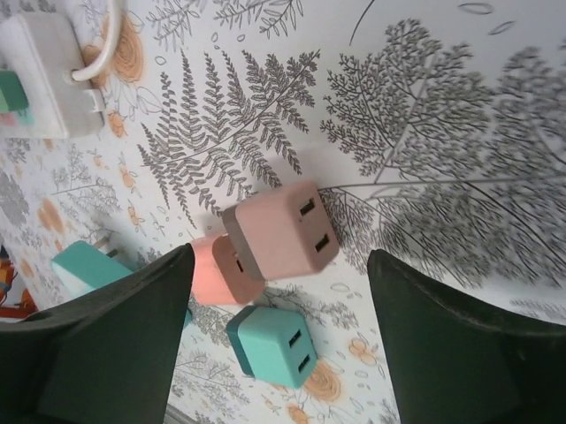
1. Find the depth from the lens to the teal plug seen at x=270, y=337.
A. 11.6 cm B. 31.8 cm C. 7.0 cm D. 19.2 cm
D
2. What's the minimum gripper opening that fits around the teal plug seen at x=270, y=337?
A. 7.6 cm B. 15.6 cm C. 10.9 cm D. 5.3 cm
D
